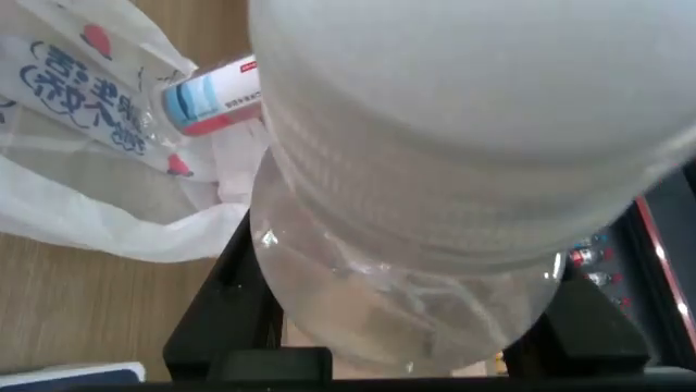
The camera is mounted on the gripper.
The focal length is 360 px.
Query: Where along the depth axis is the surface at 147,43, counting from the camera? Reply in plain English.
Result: The camera sees the surface at 147,43 at a depth of 34.6 centimeters.
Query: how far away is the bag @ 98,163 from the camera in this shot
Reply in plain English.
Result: Relative to the camera, the bag @ 98,163 sits at a depth of 28.6 centimeters.
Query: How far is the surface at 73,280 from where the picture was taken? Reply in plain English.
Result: From the viewpoint of this photo, the surface at 73,280 is 24.8 centimeters away.
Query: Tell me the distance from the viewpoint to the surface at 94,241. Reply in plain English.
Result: The surface at 94,241 appears at a camera distance of 20.3 centimeters.
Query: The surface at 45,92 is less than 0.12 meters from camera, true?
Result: No
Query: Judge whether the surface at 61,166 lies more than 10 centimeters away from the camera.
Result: Yes
